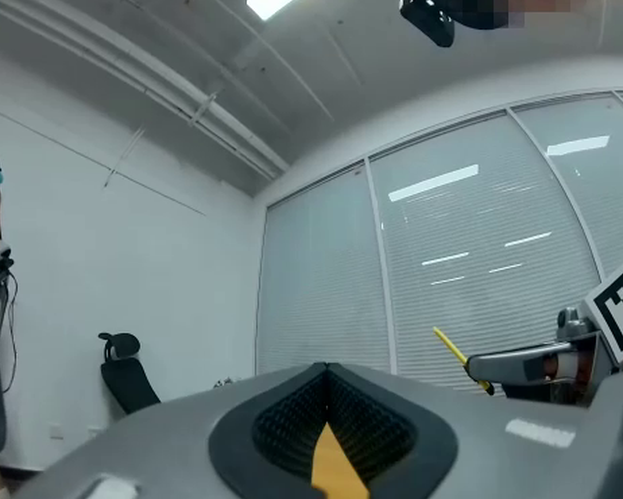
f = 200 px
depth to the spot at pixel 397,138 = 1.34 meters.
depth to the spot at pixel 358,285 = 1.15 meters.
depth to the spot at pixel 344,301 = 1.17 meters.
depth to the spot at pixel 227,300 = 1.65 meters.
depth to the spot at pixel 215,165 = 1.93 meters.
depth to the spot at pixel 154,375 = 1.02 meters.
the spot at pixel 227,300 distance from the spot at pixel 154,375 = 0.81 meters.
